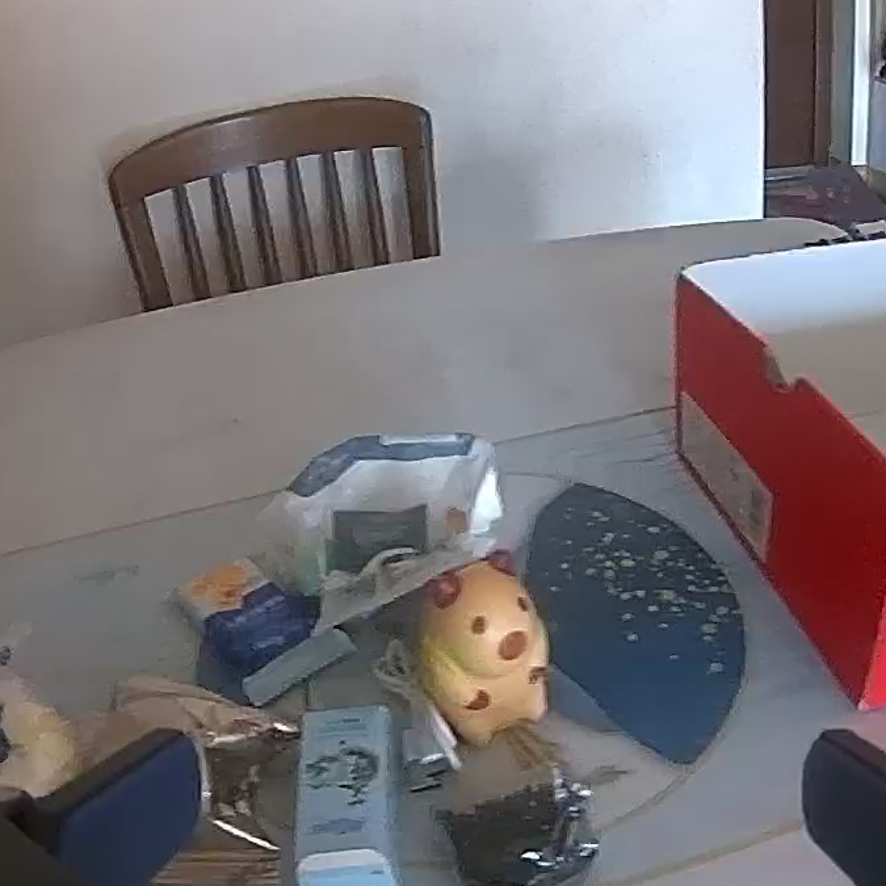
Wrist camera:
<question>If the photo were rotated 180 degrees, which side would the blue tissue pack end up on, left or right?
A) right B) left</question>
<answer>A)</answer>
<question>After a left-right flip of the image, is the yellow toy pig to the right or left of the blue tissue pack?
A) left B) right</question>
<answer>A)</answer>
